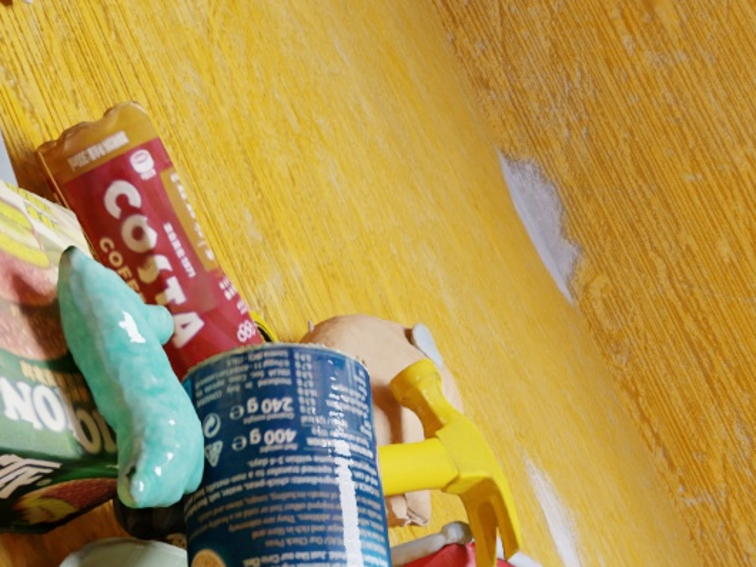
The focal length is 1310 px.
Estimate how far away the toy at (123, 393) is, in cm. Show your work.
Endpoints: (75, 247), (163, 508)
Actual span ≈ 9.4 cm
Apparent span = √((163 - 75)² + (508 - 247)²) = 275 px
Depth = focal length · actual span / apparent span = 1310 · 9.4 / 275 = 44.8 cm
